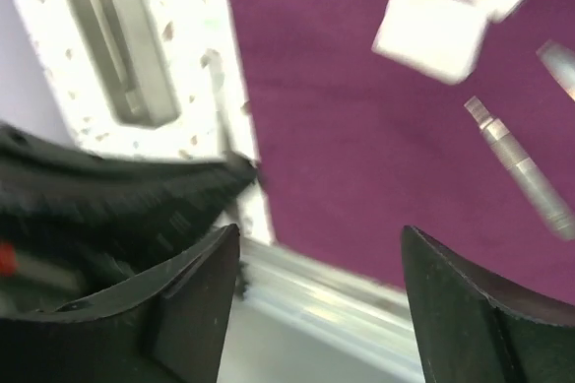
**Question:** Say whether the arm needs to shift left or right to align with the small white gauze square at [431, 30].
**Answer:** Right!

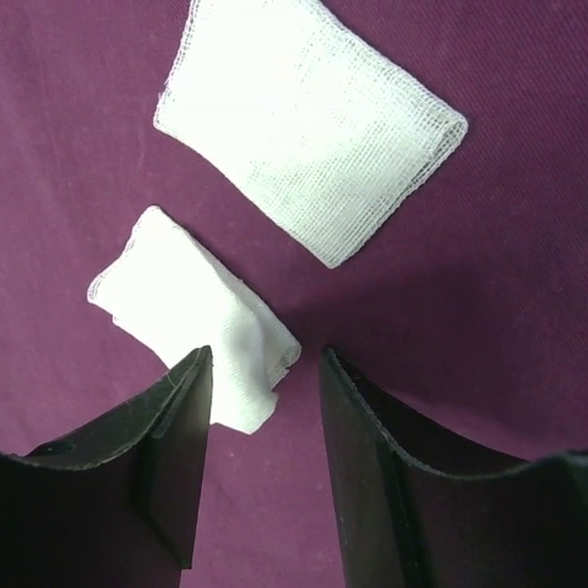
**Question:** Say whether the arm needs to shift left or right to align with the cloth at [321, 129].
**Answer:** Right!

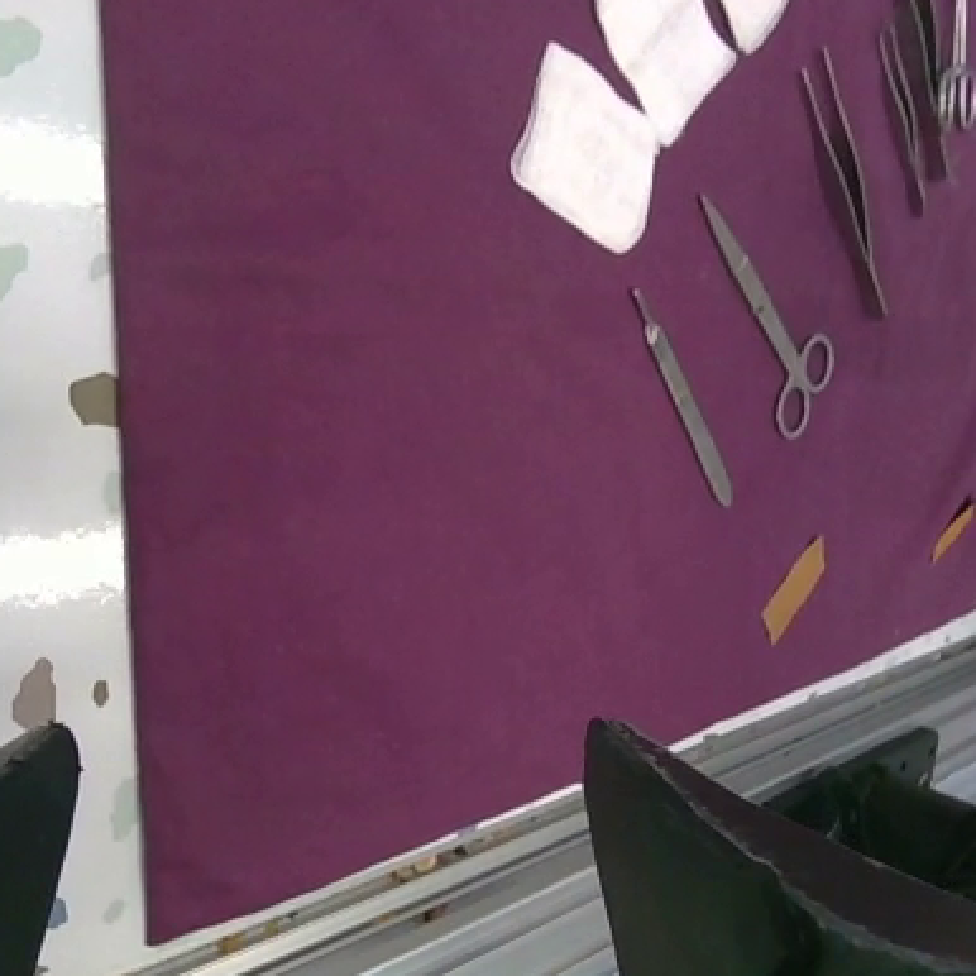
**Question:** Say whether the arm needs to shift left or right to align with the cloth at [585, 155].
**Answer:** Right!

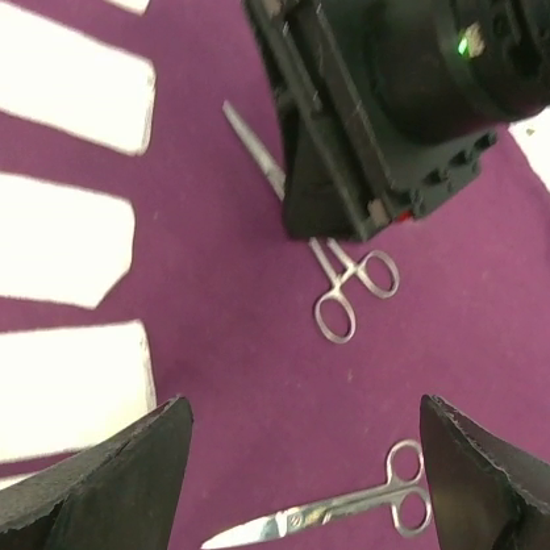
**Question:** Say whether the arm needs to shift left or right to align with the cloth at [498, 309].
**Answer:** Right!

